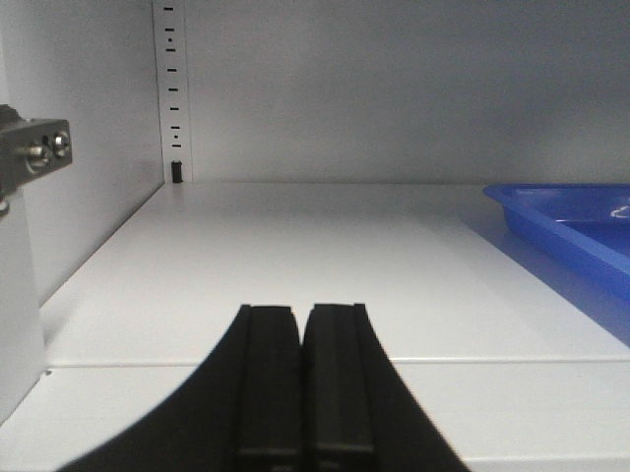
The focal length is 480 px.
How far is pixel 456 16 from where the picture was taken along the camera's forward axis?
1.682 feet

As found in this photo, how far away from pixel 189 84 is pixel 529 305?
39.4cm

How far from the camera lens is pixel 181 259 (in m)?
0.323

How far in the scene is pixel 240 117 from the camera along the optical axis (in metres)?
0.529

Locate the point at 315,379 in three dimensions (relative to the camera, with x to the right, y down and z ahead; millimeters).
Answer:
(2, 29, 84)

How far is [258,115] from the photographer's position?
530 mm

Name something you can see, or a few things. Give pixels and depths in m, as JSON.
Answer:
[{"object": "metal bracket", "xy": [35, 151], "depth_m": 0.152}, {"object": "tray", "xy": [551, 225], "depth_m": 0.308}]

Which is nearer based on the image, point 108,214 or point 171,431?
point 171,431

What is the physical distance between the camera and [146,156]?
0.467 m

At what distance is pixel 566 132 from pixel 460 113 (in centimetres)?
12.8

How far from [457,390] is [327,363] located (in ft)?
0.425

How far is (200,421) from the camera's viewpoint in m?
0.072

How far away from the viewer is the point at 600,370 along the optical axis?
0.212m

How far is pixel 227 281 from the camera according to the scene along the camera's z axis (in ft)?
0.953

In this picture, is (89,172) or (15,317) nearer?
(15,317)

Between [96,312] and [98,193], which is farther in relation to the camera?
[98,193]

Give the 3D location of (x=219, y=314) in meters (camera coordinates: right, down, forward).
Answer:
(-0.044, 0.052, 0.252)

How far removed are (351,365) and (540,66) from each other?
54.6 centimetres
